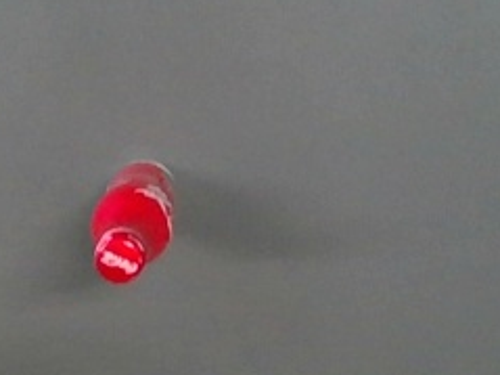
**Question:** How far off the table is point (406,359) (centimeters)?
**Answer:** ~0.0 cm

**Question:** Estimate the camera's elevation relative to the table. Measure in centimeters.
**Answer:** ~61.3 cm

